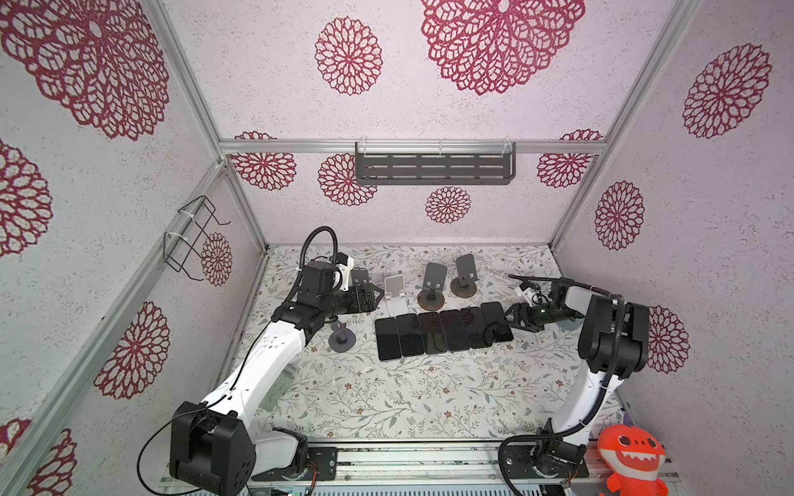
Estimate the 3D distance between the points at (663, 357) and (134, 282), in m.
1.259
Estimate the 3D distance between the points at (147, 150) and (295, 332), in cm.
56.7
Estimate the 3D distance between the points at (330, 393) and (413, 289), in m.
0.445
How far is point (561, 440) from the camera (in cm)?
65.0
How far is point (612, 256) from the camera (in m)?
0.968
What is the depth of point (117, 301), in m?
0.615
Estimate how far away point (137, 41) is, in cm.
66.9
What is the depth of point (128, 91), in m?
0.647
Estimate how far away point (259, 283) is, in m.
1.146
